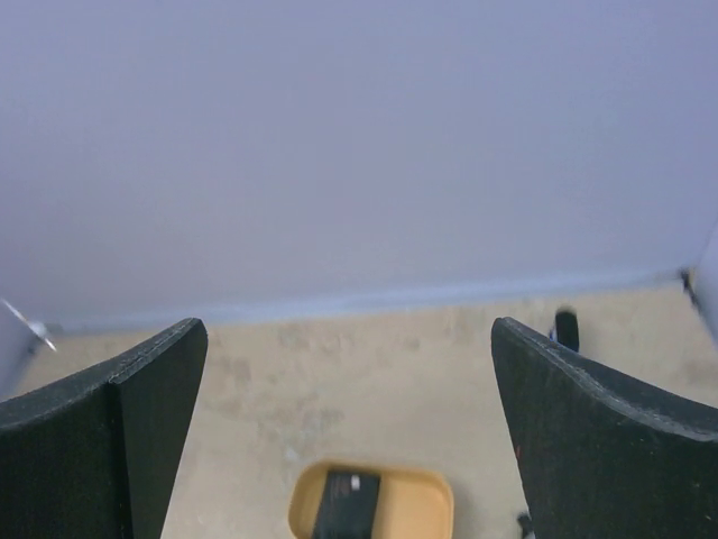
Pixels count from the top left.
- What depth does the camera see the surface at column 112, row 113 at (cm)? Round it. Just the number.
= 62
- The surface at column 70, row 418 from the surface at column 475, row 341, distance (cm)? Round it. Just the number.
= 69
- Which is more close to camera, the surface at column 475, row 341 or the surface at column 70, row 418?
= surface at column 70, row 418
